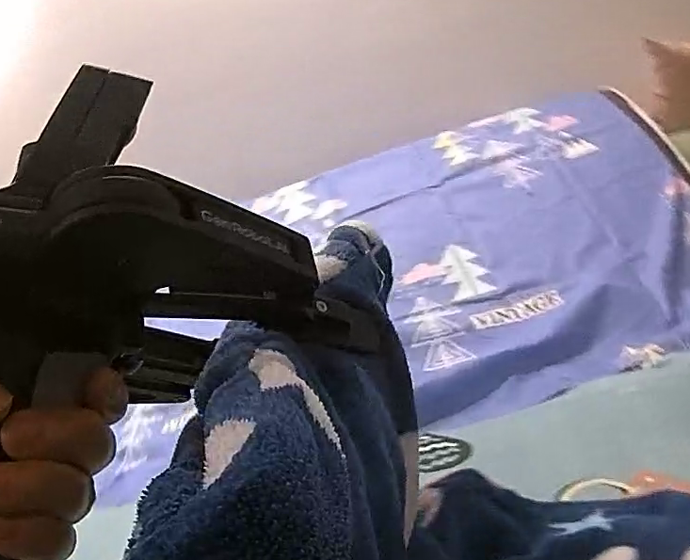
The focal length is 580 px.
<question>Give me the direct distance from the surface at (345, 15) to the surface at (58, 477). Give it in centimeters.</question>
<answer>151.8 centimeters</answer>
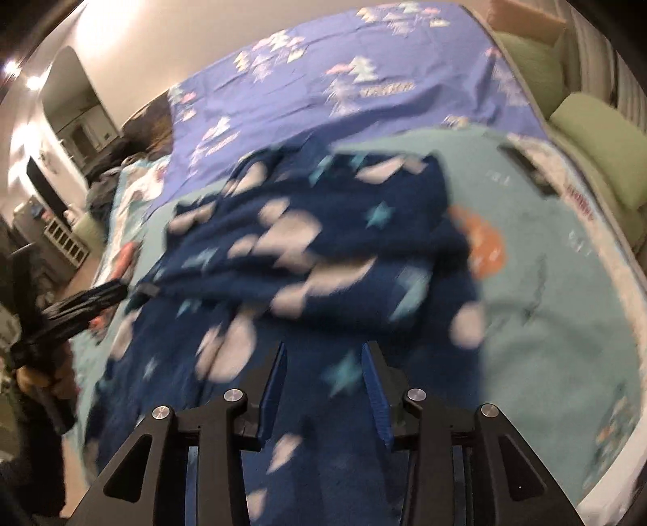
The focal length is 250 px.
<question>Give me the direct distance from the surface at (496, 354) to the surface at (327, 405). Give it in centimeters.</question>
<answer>13.1 centimeters</answer>
